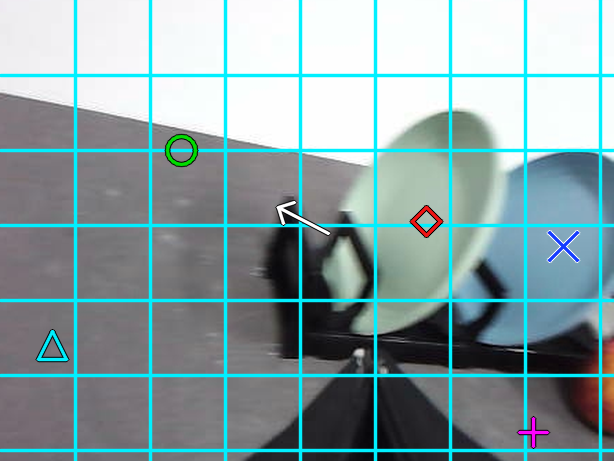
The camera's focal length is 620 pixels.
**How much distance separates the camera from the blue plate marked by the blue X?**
21.1 inches

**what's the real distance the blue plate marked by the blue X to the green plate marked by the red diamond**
5.2 inches

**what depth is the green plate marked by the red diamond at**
20.3 inches

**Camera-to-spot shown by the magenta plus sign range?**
18.7 inches

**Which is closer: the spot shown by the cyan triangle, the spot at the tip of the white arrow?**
the spot shown by the cyan triangle

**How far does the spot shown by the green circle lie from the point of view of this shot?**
29.1 inches

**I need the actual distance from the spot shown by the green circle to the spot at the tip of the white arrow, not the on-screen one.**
5.6 inches

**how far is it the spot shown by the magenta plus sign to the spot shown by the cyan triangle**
13.9 inches

